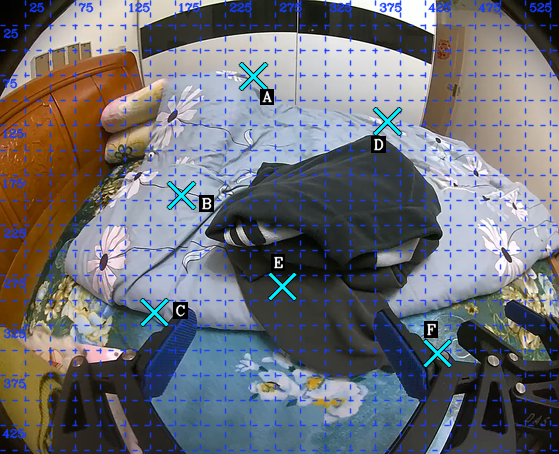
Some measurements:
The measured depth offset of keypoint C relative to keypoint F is 9 in.
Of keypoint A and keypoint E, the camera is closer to keypoint E.
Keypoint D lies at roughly 37 in from the camera.
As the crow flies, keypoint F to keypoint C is 14 in.
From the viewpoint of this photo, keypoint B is 16 in away.
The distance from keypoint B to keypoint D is 43 in.
